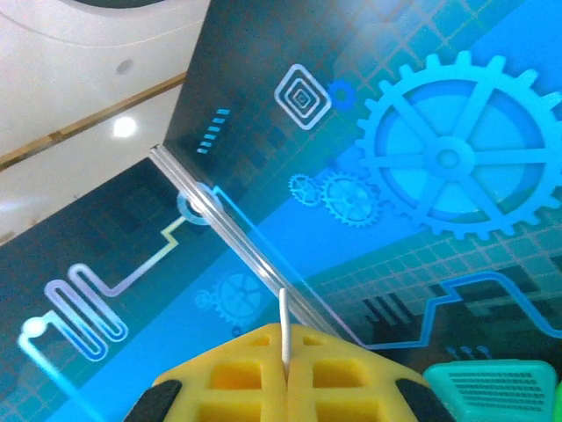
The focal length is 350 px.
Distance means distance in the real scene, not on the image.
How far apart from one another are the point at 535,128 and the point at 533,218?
5.09 inches

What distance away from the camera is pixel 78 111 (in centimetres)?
242.2

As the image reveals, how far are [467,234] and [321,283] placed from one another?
413 mm

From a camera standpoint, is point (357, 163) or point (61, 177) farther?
point (61, 177)

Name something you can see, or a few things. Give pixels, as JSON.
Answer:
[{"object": "white cable", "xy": [283, 318]}]

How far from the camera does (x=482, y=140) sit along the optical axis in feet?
1.453

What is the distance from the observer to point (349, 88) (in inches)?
20.29

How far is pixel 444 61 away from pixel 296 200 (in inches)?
15.75

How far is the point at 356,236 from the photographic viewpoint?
697 mm

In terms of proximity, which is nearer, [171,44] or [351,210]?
[351,210]

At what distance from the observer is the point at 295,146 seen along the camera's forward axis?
0.655 m

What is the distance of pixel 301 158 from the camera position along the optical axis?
0.664m

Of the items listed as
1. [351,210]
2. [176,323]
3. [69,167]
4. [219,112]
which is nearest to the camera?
[351,210]

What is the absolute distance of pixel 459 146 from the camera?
0.466 m

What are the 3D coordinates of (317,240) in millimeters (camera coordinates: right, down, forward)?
(80, 59, 782)

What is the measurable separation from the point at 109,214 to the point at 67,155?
2219 mm

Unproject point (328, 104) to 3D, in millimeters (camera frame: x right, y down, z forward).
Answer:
(75, -178, 555)

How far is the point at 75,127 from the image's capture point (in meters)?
2.523
